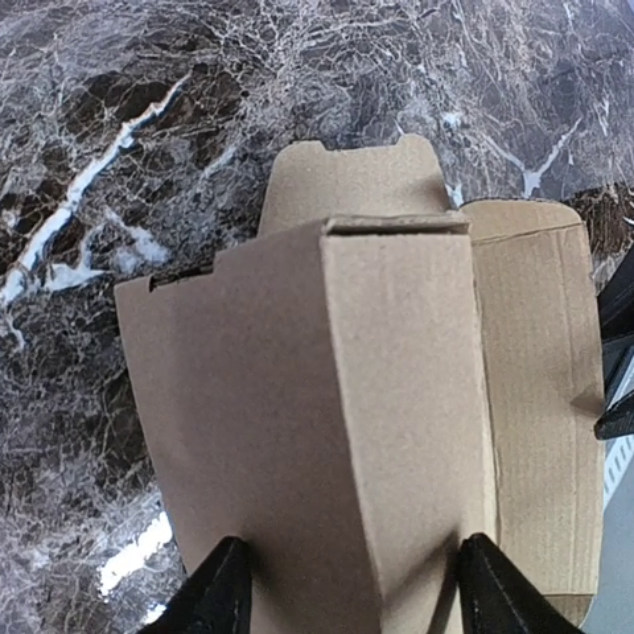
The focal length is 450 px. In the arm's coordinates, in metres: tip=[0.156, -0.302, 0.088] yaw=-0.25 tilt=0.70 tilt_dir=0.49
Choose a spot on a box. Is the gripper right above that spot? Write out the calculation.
Box: at (370, 392)
Going straight down, the gripper lands at: (360, 559)
Error right in the picture ≈ -0.011 m (measured in the arm's xy plane; from this camera angle, the point appears right of the landing spot)
Error up in the picture ≈ 0.042 m
Picture right, in the arm's axes = (cos(yaw), sin(yaw)) = (cos(-0.25), sin(-0.25)) = (0.969, -0.247)
Picture up, in the arm's axes = (-sin(yaw), cos(yaw)) = (0.247, 0.969)
Move = error right × picture right + error up × picture up = -0.011 × (0.969, -0.247) + 0.042 × (0.247, 0.969) = (0.000, 0.043) m
Goal = tip + move = (0.156, -0.302) + (0.000, 0.043) = (0.156, -0.259) m
Distance to move = √(0.000² + 0.043²) = 0.043 m
Lined up (within 0.02 m)? 0.043 ≥ 0.02, so no
